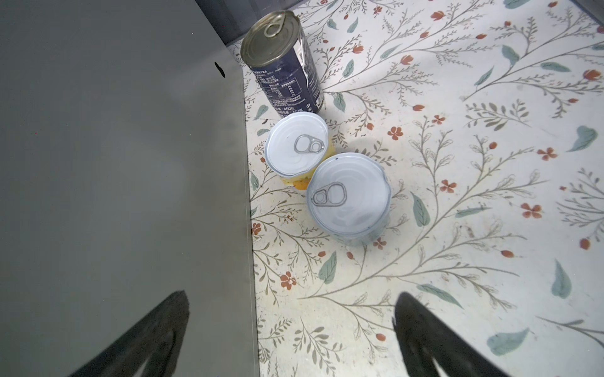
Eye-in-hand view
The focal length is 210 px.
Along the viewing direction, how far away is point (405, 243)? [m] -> 0.214 meters
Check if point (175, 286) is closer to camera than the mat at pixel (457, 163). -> yes
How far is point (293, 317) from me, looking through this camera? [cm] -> 23.0 centimeters
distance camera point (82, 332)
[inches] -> 4.2 inches
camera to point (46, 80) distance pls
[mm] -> 120 millimeters
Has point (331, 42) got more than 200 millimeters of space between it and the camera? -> yes
